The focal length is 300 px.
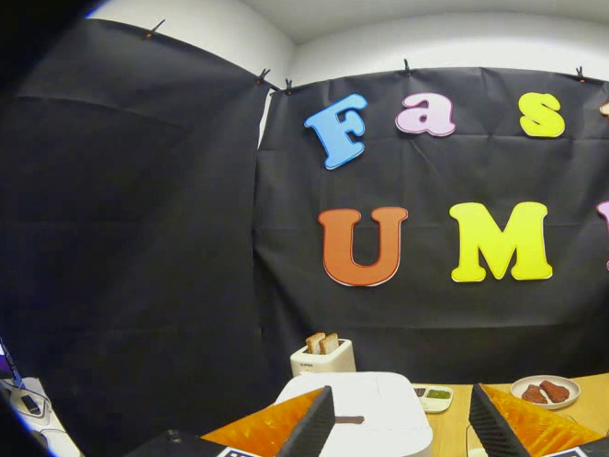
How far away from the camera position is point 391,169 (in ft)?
3.03

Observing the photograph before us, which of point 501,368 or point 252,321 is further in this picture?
point 252,321

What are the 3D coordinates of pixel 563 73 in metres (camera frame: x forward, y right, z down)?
(0.675, 0.911, -0.796)

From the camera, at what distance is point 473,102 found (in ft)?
2.76

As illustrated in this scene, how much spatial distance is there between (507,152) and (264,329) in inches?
42.42

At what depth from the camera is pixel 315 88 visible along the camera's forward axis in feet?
3.77

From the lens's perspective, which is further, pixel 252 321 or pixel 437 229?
pixel 252 321

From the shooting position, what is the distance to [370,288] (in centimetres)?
87.3

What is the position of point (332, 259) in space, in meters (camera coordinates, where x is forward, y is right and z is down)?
(0.945, 0.089, 0.114)

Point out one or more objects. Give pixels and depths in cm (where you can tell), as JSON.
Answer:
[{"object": "white rice cooker", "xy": [368, 451]}, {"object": "small tray", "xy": [434, 397], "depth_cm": 56.8}, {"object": "toaster", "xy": [323, 362], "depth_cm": 61.0}, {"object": "small dark button", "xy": [348, 420]}]

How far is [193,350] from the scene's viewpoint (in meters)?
0.81

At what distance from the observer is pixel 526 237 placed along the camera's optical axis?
27.01 inches

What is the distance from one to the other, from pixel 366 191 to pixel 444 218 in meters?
0.28

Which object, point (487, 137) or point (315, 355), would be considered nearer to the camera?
point (315, 355)

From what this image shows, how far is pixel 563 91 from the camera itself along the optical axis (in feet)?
2.18

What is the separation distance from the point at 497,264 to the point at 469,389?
17.06 inches

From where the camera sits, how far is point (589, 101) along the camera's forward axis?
1.965 feet

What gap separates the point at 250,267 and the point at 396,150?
0.67 meters
